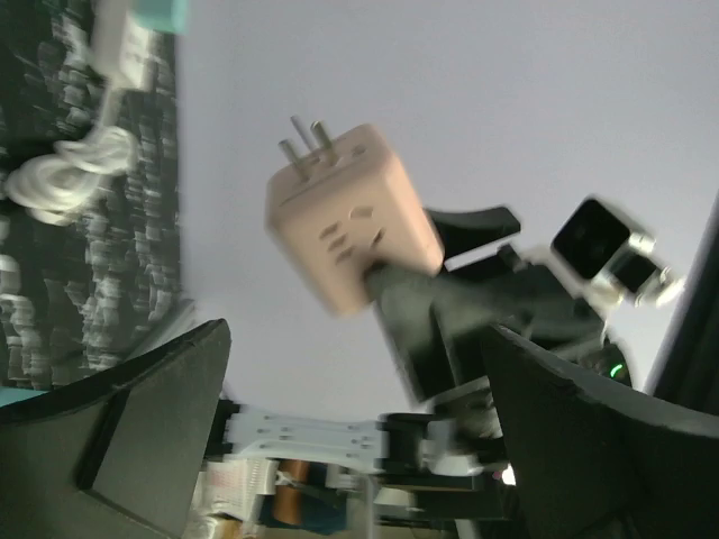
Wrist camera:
Input: Project the fingertip-to-plug @ (351, 220) vector onto the approach axis: how long is it in cm? Just the number.
Output: 4.1
Input: For the plug @ (351, 220), what's the left/right correction for the gripper in cm? Just the number. Positive means right.
Output: -0.2
